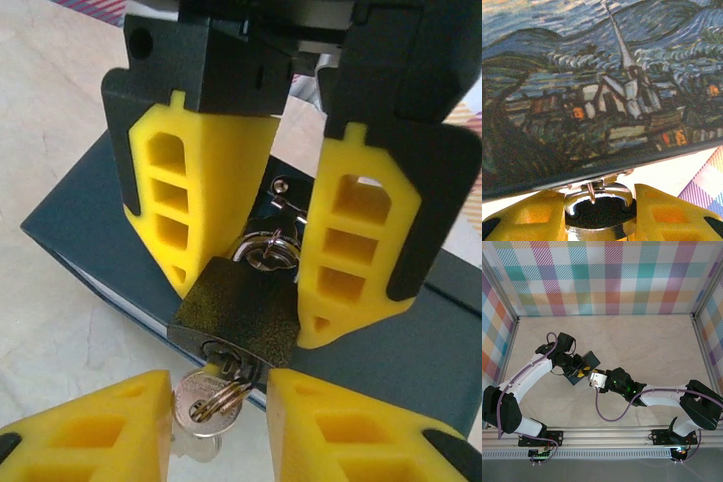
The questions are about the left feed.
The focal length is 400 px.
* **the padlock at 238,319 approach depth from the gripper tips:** 0.5 in
